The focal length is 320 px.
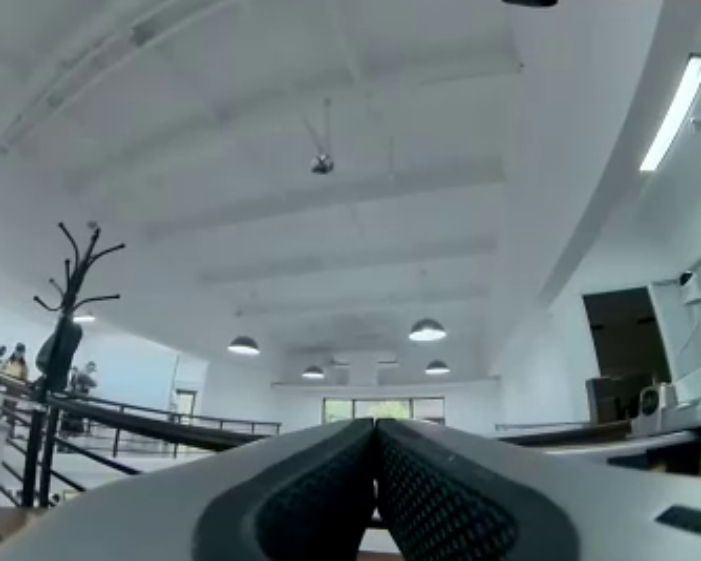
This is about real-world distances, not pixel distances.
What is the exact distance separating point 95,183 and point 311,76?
363.1 centimetres

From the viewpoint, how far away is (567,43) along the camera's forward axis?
159.0cm

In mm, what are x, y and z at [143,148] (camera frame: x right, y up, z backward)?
(-2731, 1713, -3595)

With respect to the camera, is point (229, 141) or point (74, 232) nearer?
point (229, 141)

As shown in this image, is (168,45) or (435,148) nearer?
(168,45)

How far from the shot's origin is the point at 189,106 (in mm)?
3095

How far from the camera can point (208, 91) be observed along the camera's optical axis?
2.944 meters

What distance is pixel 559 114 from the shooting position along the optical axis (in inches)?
80.29

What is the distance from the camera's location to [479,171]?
12.760ft

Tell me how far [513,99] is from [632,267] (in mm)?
2755

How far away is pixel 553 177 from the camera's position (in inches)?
96.41

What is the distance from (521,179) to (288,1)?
3.051 meters

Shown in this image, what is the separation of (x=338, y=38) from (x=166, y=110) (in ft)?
7.057

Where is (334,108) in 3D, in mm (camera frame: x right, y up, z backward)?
(-185, 1858, -3161)

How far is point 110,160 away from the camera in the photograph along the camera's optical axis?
12.328 feet

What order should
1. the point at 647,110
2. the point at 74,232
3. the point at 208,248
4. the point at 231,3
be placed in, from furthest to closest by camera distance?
the point at 208,248 > the point at 74,232 > the point at 231,3 > the point at 647,110

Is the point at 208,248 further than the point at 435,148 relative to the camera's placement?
Yes

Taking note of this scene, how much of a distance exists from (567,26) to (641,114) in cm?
90.4

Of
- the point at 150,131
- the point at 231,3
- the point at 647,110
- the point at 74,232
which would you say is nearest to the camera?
the point at 647,110

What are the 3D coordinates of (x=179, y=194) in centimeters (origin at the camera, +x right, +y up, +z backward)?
(-261.3, 129.5, -444.4)

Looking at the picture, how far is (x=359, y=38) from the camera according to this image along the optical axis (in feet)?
8.096

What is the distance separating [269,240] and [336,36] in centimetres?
368.2

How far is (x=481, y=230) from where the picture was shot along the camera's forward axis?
5.011 metres
